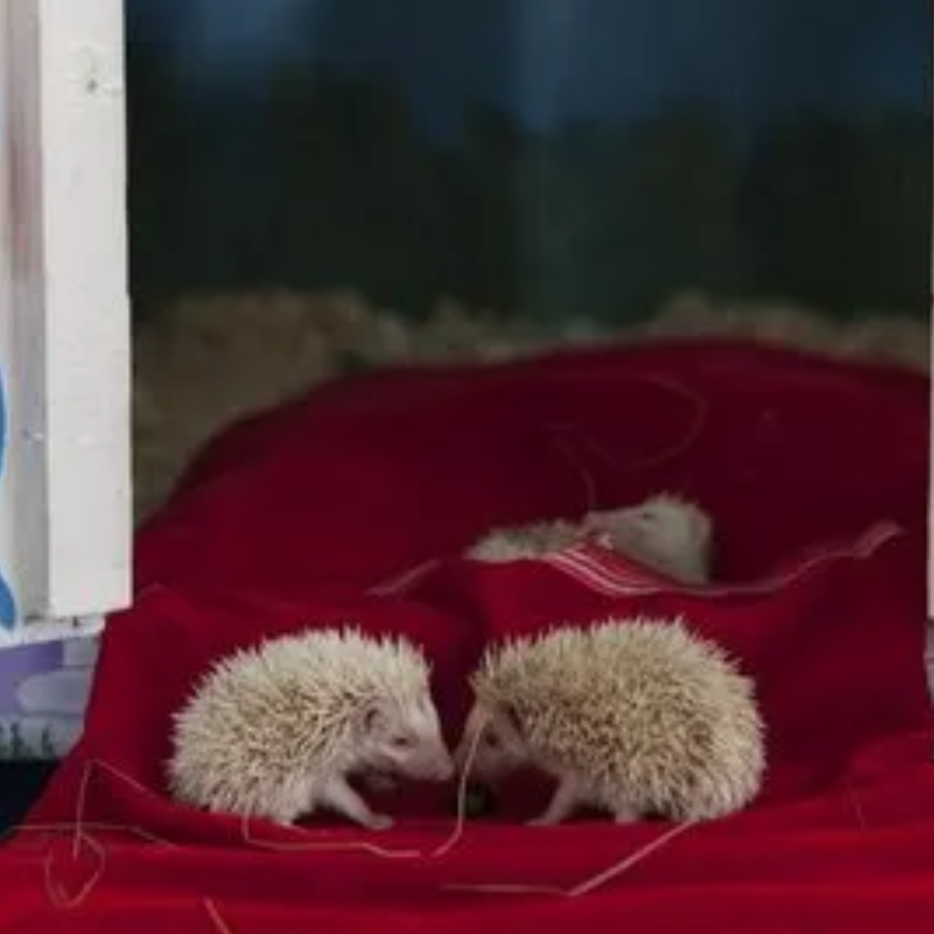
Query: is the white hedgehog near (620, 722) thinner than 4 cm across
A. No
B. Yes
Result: A
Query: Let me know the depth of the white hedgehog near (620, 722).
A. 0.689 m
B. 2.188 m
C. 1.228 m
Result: C
